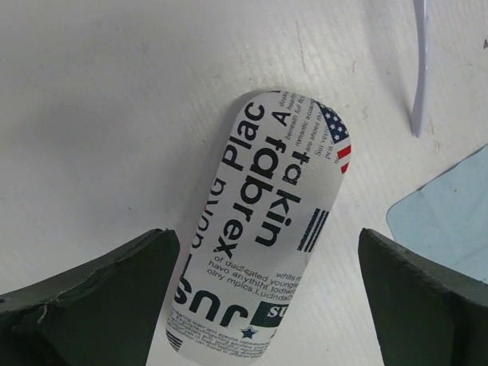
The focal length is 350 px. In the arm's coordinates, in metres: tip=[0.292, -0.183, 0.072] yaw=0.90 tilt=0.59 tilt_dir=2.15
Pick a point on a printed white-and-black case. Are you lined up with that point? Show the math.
Printed white-and-black case: at (275, 200)
Spot straight below the gripper: (258, 227)
Error right in the image ~ 0.008 m
Error up in the image ~ 0.013 m
Image right, in the arm's axes = (cos(yaw), sin(yaw)) = (cos(0.90), sin(0.90)) = (0.622, 0.783)
Image up, in the arm's axes = (-sin(yaw), cos(yaw)) = (-0.783, 0.622)
Move = error right * image right + error up * image up = 0.008 * (0.622, 0.783) + 0.013 * (-0.783, 0.622) = (-0.005, 0.014) m
Goal = tip + move = (0.292, -0.183) + (-0.005, 0.014) = (0.287, -0.169) m
Length of the move = sqrt((-0.005)**2 + 0.014**2) = 0.015 m
Lined up (within 0.02 m)? 0.015 < 0.02, so yes
